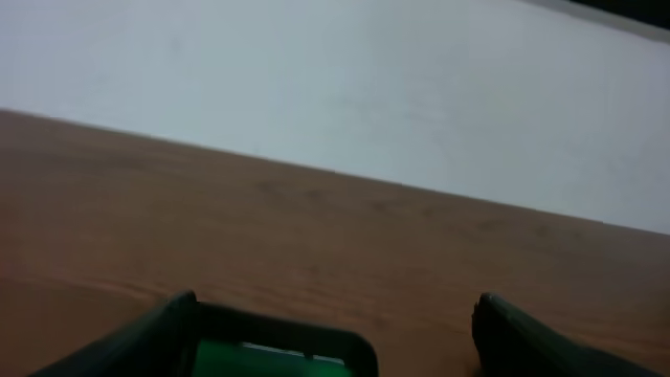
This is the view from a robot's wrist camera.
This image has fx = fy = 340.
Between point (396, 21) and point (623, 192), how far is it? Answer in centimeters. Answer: 61.8 cm
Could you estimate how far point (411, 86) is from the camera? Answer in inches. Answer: 22.9 in
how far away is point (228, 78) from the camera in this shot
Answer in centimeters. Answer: 55.2 cm
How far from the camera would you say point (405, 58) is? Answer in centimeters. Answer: 55.8 cm
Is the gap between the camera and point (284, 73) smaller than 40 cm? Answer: no
